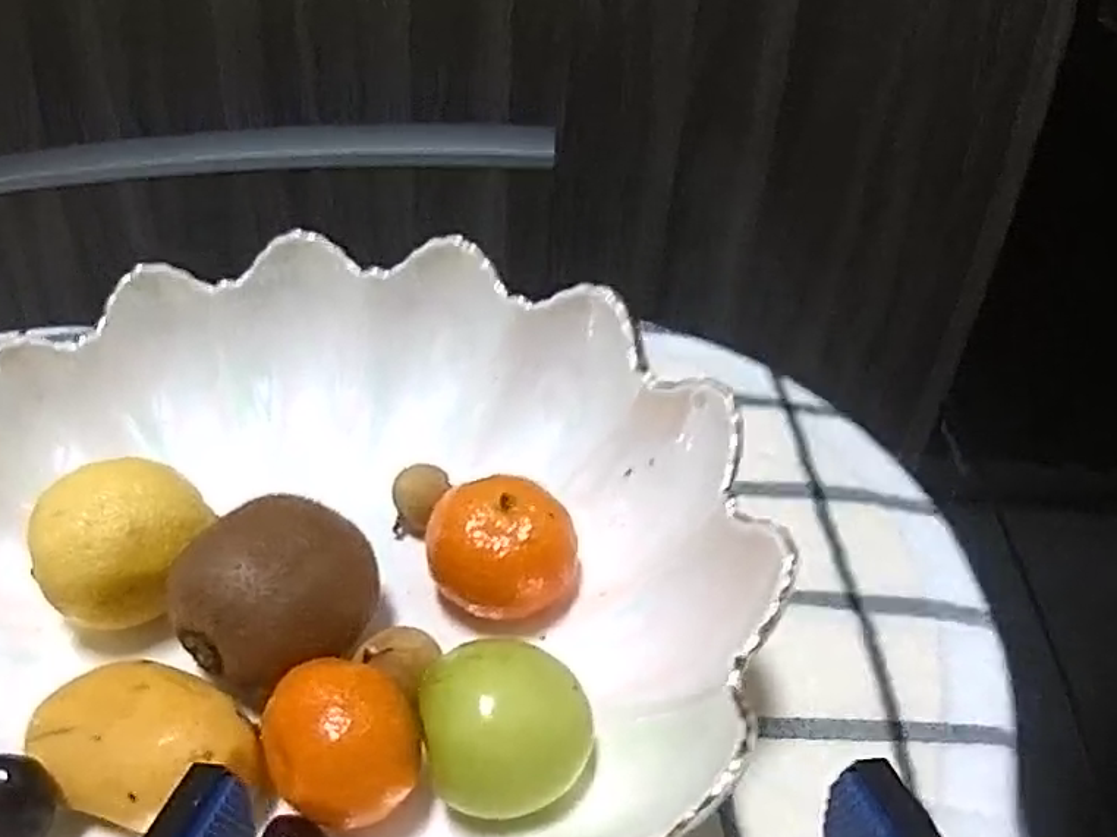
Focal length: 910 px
Weighing the white scalloped bowl at column 307, row 375 against the green apple at column 503, row 713 for camera distance, the nearer is the green apple.
To fit around the green apple at column 503, row 713, the fingers should spread 4.3 cm.
